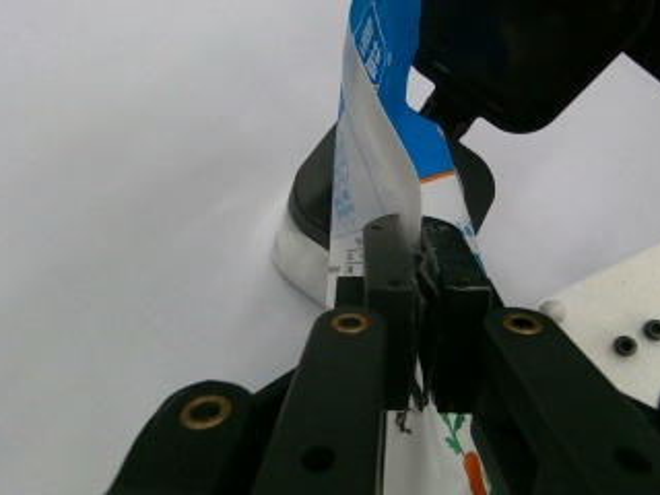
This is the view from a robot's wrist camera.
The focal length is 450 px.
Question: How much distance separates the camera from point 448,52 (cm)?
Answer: 18.1

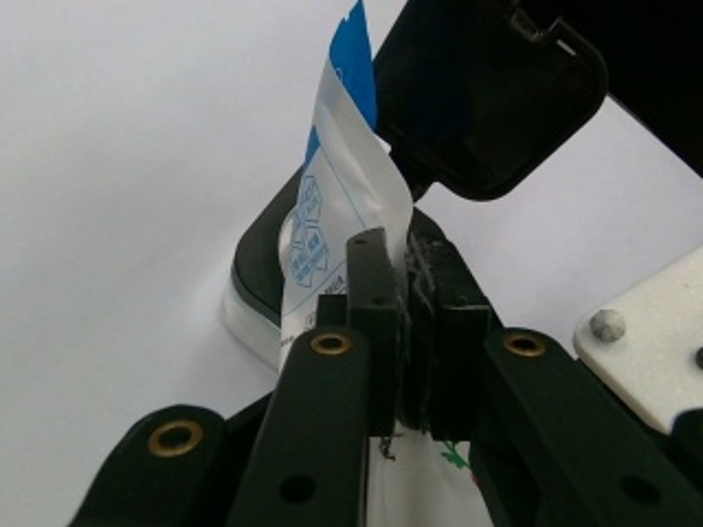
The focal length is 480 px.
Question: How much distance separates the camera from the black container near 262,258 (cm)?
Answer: 17.4

